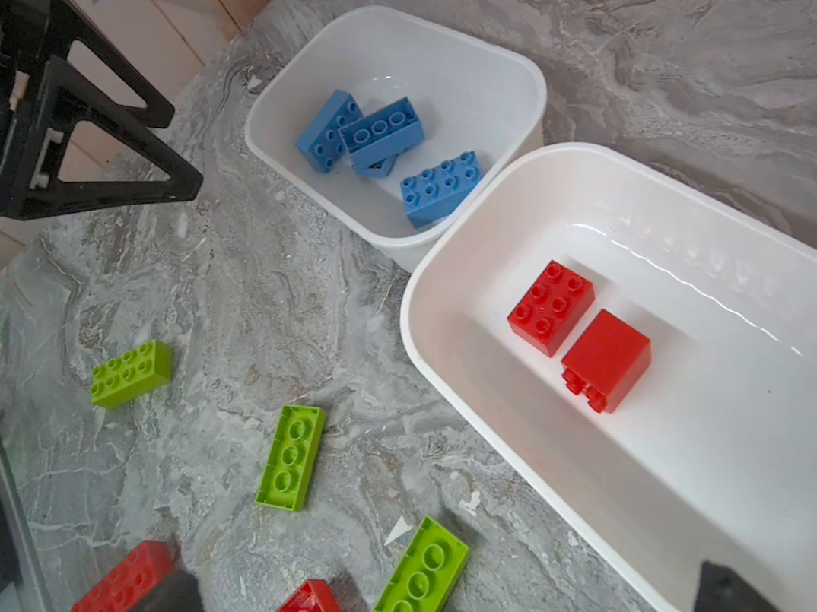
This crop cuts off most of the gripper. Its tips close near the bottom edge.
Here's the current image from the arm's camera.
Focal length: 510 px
**Does the green brick at (411, 601) lie left or right of the jaws?**
left

**End effector frame, image vertical: up or down toward the green brick at (411, 601)?**
down

**how far forward along the approach axis is the green brick at (411, 601) relative to the finger tips
Answer in millimetres. A rough figure will do.**
approximately 126 millimetres

**What lateral offset separates the lime green lego at (300, 426) from the gripper's fingertips (millimetres)? A rough figure will do.**
left 111 millimetres

**Robot self-check: advance 90 millimetres in gripper direction; still short of the lime green lego at (300, 426)? Answer yes or no.**
yes

